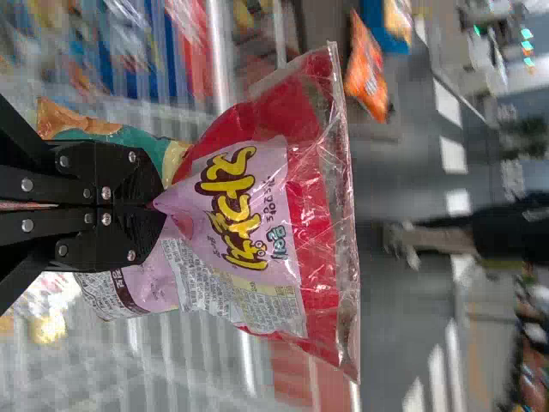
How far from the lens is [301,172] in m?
0.145

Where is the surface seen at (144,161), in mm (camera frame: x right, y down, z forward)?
(-64, -20, 162)

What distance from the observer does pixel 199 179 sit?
6.38 inches

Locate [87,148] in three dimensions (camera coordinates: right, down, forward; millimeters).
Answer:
(-73, -21, 129)

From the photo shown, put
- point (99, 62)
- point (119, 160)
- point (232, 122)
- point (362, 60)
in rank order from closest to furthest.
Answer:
point (119, 160), point (232, 122), point (99, 62), point (362, 60)

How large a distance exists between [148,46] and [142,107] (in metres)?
0.070

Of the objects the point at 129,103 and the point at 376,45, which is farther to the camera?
the point at 376,45

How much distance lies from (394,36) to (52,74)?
1.219 metres

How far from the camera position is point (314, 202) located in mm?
150

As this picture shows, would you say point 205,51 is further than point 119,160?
Yes

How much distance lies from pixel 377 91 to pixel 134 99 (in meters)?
0.947

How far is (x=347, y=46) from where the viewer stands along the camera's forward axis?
1122mm

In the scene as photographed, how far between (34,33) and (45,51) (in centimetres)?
2.4

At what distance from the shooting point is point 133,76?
15.34 inches

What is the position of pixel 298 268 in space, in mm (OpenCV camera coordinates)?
(10, 30, 159)

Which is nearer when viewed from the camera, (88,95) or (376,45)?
(88,95)

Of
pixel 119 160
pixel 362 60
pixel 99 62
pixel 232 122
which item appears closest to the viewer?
pixel 119 160

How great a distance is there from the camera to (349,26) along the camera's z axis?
1147mm

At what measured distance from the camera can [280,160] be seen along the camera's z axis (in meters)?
0.145

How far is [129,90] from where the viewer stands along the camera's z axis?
15.44 inches

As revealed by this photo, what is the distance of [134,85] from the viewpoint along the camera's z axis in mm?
392

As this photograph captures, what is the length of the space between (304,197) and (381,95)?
44.97 inches

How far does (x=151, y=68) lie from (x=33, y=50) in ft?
0.473
